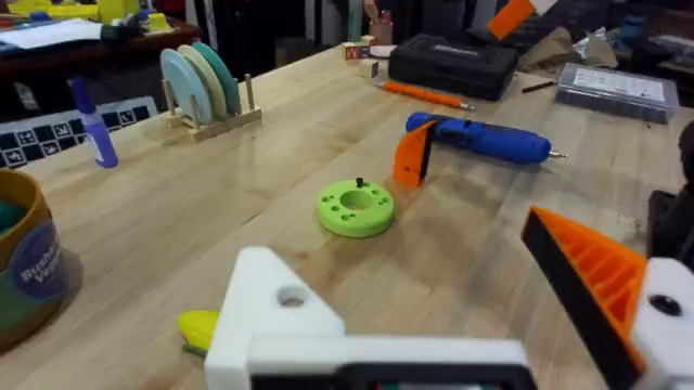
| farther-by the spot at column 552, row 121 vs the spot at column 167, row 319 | 13.7 inches |
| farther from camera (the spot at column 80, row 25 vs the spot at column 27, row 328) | the spot at column 80, row 25 |
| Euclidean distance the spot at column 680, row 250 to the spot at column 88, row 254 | 23.5 inches |
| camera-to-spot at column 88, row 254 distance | 15.7 inches |
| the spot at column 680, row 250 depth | 15.7 inches |
